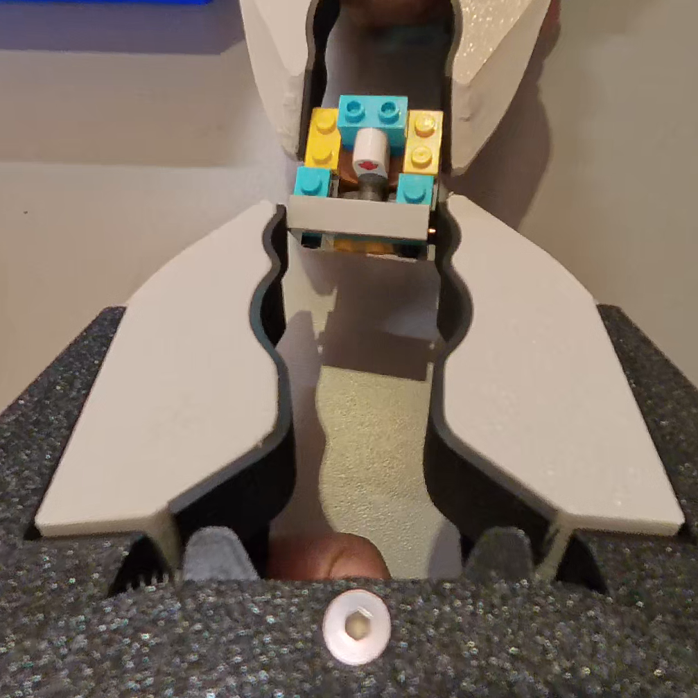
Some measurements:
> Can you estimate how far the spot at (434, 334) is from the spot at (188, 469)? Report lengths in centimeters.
About 11.6 centimeters.
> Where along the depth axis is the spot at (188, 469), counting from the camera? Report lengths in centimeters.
About 7.2 centimeters.
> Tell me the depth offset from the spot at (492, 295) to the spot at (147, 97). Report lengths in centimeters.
About 11.8 centimeters.
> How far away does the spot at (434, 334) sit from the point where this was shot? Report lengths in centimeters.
About 17.6 centimeters.
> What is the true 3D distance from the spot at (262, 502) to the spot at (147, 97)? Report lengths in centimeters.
About 19.5 centimeters.
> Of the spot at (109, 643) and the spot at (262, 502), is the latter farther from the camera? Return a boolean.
True
